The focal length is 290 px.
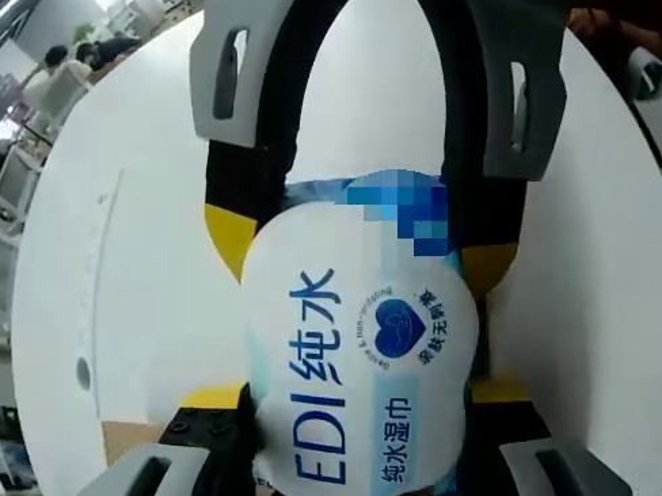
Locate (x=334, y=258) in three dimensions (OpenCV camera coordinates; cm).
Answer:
(0.1, 0.3, 8.7)

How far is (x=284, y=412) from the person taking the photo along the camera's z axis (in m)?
0.08

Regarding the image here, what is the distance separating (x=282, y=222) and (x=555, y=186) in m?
0.17

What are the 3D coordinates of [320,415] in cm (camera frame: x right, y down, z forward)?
(-0.4, 5.1, 7.7)

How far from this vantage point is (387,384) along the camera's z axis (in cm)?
7.5

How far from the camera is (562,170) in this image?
0.480 feet

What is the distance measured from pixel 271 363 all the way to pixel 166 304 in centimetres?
15.8

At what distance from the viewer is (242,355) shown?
0.554 ft

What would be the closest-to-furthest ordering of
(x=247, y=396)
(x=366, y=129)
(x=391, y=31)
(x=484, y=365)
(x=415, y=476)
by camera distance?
(x=415, y=476) < (x=247, y=396) < (x=484, y=365) < (x=366, y=129) < (x=391, y=31)

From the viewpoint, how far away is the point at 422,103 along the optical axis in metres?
0.19

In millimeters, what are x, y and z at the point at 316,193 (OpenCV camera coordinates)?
(-5, -20, 103)

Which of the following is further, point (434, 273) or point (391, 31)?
point (391, 31)

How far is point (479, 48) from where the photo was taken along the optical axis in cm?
5.0

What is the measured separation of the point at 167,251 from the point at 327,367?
0.19 meters

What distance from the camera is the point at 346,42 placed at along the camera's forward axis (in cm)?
23.4

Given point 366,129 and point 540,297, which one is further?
point 366,129

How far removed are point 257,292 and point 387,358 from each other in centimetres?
4.7

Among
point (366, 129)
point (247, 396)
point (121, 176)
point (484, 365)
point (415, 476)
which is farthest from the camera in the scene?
point (121, 176)

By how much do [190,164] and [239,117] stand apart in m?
0.20

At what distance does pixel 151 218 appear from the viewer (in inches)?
9.06

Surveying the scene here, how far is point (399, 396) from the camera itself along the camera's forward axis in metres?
0.07

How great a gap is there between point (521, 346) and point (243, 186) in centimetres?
15.7
